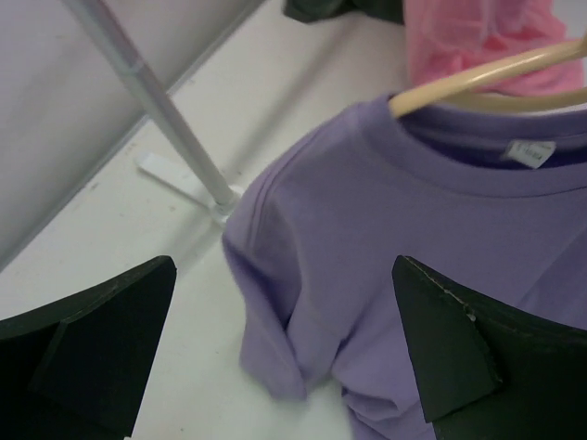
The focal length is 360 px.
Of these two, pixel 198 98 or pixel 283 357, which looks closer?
pixel 283 357

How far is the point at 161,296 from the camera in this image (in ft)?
0.451

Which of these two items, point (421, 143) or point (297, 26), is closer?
point (421, 143)

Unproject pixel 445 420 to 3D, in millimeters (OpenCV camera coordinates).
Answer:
(42, 55, 97)

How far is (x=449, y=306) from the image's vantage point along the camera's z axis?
9.3 cm

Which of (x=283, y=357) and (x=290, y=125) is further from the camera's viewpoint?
(x=290, y=125)

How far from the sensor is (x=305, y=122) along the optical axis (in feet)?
1.729

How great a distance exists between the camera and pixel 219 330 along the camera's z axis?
42.8cm

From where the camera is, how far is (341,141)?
0.203 meters

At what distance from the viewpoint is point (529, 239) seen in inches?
10.23

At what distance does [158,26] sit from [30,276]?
42.9 centimetres

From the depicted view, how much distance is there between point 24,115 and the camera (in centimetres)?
50.2

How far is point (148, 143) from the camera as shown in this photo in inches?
22.59

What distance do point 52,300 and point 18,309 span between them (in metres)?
0.052

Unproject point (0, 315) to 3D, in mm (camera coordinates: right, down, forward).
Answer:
(-406, 132, 497)

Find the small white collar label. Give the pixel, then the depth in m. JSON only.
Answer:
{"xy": [527, 152], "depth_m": 0.202}

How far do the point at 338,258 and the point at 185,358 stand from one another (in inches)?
10.32

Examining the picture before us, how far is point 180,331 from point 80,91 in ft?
1.279
